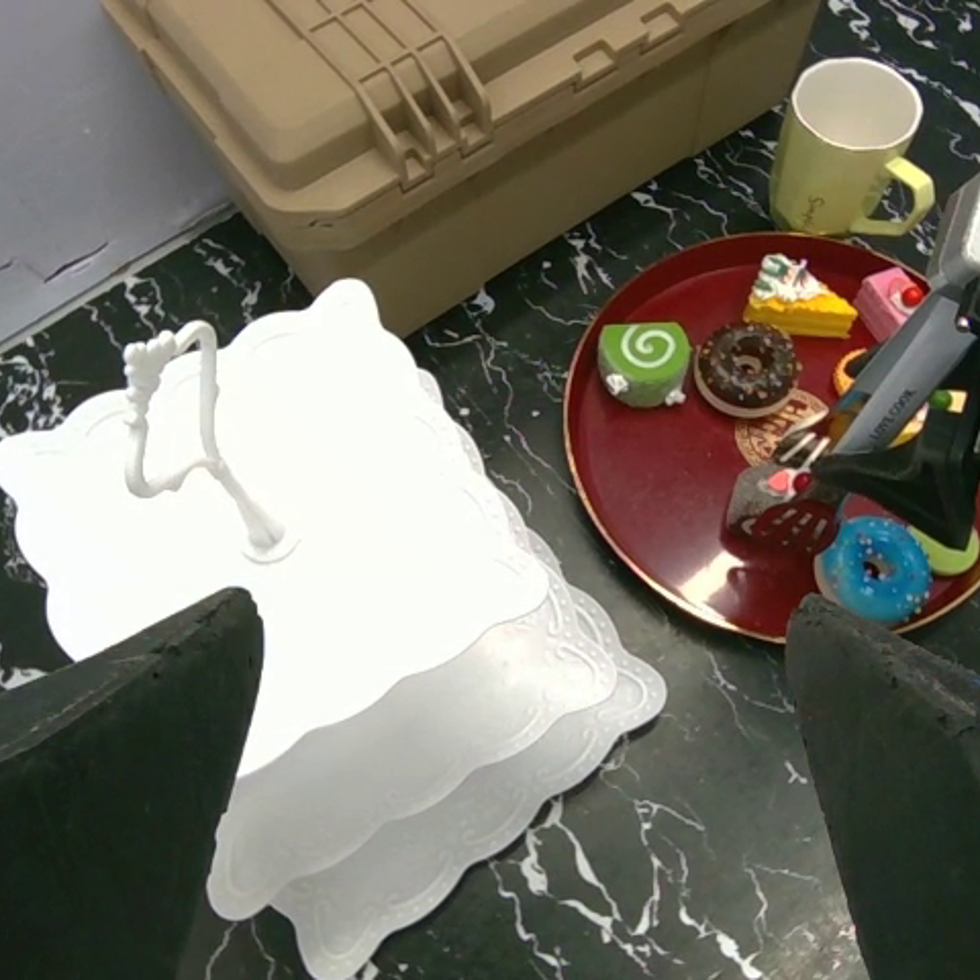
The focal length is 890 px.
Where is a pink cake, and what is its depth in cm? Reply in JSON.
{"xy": [889, 297], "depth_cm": 59.3}
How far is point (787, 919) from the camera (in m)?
0.482
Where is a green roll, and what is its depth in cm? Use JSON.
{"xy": [646, 358], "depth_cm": 58.2}
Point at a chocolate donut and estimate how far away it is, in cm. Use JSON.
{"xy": [750, 368], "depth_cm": 59.0}
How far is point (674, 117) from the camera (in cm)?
62.2
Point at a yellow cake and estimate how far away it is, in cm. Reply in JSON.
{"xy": [799, 305], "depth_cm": 59.6}
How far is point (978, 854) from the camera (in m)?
0.085
